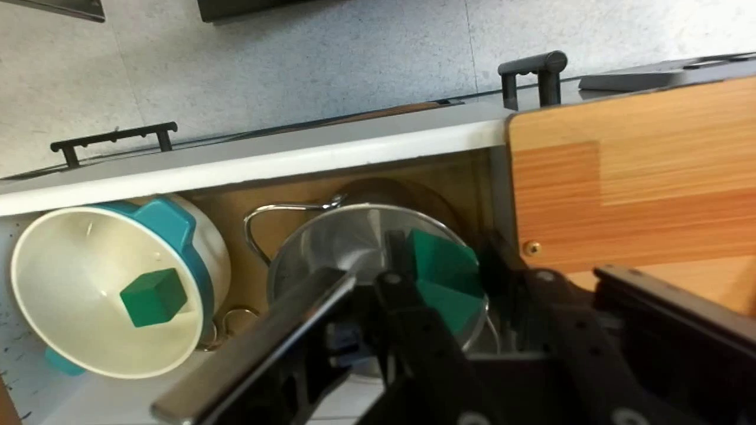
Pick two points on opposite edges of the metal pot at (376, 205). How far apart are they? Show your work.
Physical size ≈ 14.1 cm
Edges: (260, 258), (450, 207)
Size in the image = √((450 - 260)² + (258 - 207)²) = 197 px
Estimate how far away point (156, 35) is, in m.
0.767
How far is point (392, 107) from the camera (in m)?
0.756
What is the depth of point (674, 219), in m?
0.188
